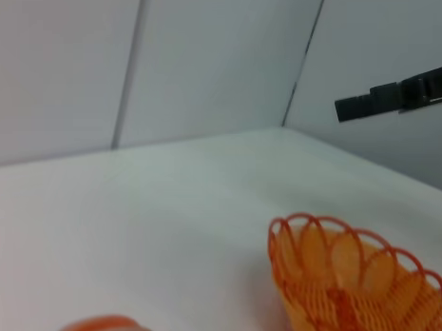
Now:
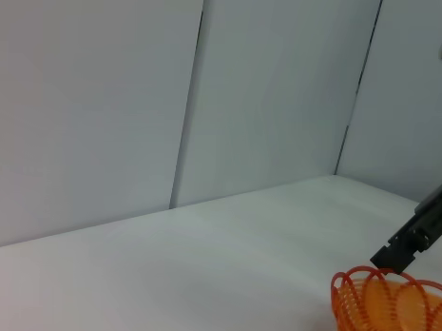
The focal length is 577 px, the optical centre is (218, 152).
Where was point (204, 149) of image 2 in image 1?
[151, 90]
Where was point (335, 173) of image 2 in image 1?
[283, 125]
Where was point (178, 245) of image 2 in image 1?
[117, 186]
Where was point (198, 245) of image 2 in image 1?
[138, 187]
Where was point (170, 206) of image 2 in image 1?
[112, 147]
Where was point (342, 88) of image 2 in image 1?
[297, 39]
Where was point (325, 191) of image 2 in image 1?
[272, 142]
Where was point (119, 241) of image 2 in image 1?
[55, 178]
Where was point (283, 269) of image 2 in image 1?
[224, 215]
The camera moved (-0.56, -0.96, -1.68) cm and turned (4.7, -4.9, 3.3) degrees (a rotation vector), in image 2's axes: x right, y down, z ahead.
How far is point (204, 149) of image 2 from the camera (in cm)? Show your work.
In image 1: (151, 90)
Lens distortion: small
With the camera's turn undone = (151, 90) rotated by (-4.7, 4.9, -3.3) degrees = (199, 140)
Shift in y = 140 − 149 = -9 px, too small to triangulate
Estimated depth ≈ 64.7 cm
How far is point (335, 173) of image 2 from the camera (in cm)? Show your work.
In image 1: (283, 125)
Lens distortion: small
With the camera's turn undone = (283, 125) rotated by (-4.7, 4.9, -3.3) degrees = (333, 167)
Shift in y = 167 − 173 = -6 px, too small to triangulate
Estimated depth ≈ 95.3 cm
